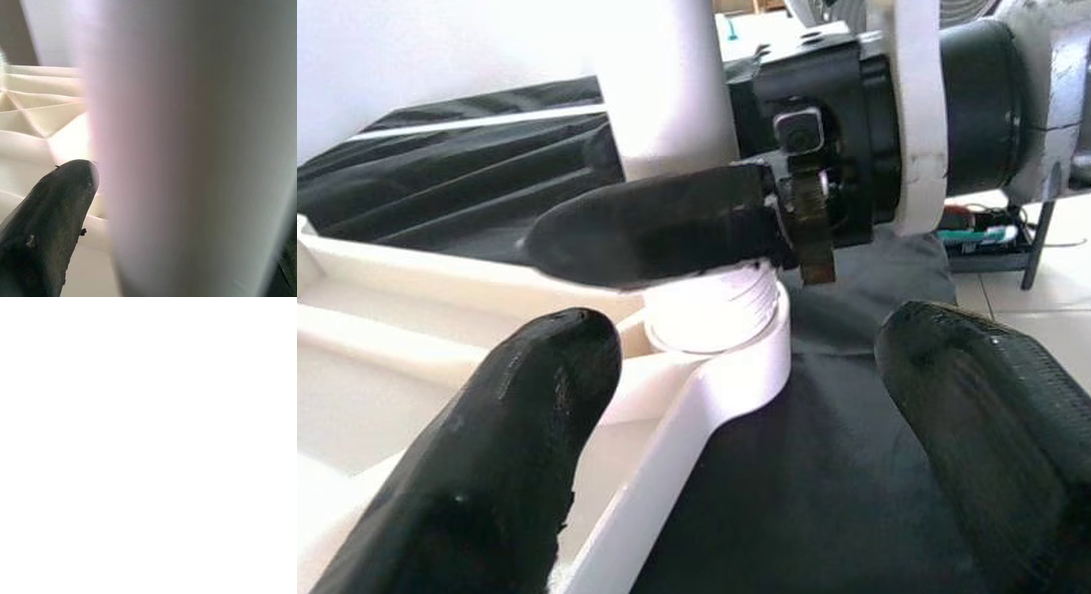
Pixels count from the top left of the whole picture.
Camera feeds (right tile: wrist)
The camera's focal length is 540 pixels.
What depth does the camera see the point at x=696, y=545 at?
A: 16.5 cm B: 8.7 cm
A: 16.5 cm
Compare the point at x=916, y=162 with the threaded socket at pixel x=713, y=311: which one is closer to the camera?
A: the point at x=916, y=162 B: the threaded socket at pixel x=713, y=311
A: the point at x=916, y=162
What distance separates the point at x=959, y=330 from the camera?
A: 7.8 cm B: 14.2 cm
A: 7.8 cm
From the camera, how far is the point at x=883, y=72?
A: 5.8 cm B: 12.2 cm
B: 12.2 cm
